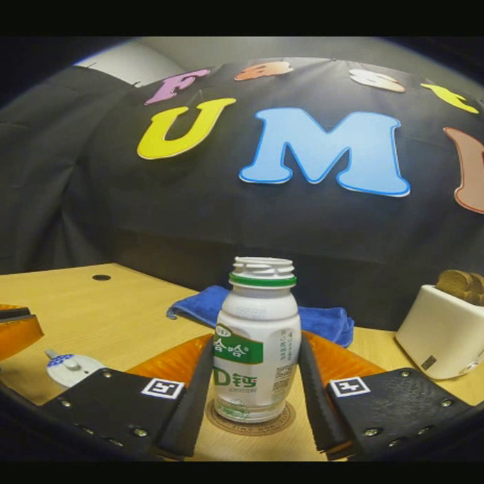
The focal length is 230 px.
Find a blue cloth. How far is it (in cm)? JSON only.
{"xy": [313, 316], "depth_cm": 43.7}
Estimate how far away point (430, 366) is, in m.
0.239
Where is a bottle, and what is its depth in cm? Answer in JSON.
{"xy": [257, 337], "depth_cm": 11.6}
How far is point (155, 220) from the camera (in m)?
0.613
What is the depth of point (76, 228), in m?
0.712
